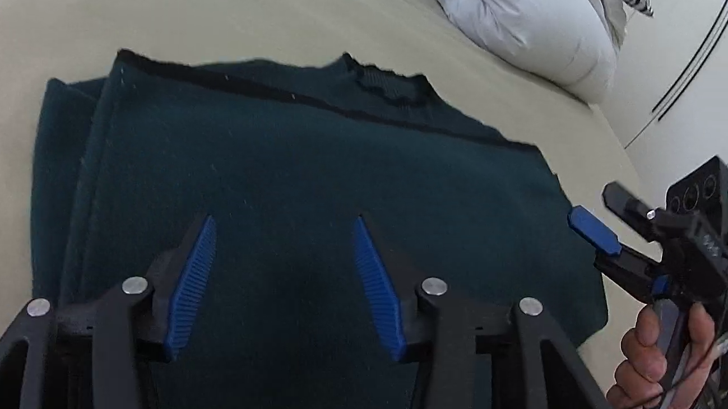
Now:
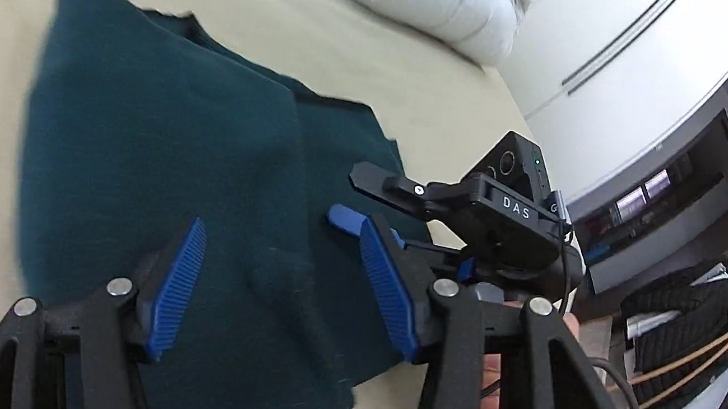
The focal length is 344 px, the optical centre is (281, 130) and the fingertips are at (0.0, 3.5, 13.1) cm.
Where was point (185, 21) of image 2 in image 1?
[414, 80]
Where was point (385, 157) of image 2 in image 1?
[555, 187]
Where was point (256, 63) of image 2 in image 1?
[471, 117]
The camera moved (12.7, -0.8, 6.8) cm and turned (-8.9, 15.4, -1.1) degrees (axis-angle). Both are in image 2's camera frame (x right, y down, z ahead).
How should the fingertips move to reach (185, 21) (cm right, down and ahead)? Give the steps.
Same point in image 1: (414, 80)
Lens distortion: too large to triangulate
Estimated depth ≈ 26.5 cm
Right of the camera ≈ -7.8 cm
Down from the camera ≈ -9.0 cm
From the fingertips = (right, down, depth) − fingertips = (-7.8, -9.0, 26.5) − (0.0, 3.5, 13.1) = (-7.8, -12.5, 13.4) cm
Between the fingers? no
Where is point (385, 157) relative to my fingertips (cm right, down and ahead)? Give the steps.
Same point in image 1: (555, 187)
Lens distortion: too large to triangulate
Estimated depth ≈ 31.9 cm
Right of the camera ≈ 10.0 cm
Down from the camera ≈ 2.6 cm
From the fingertips = (right, down, depth) − fingertips = (10.0, 2.6, 31.9) − (0.0, 3.5, 13.1) = (10.0, -0.9, 18.8) cm
Between the fingers? no
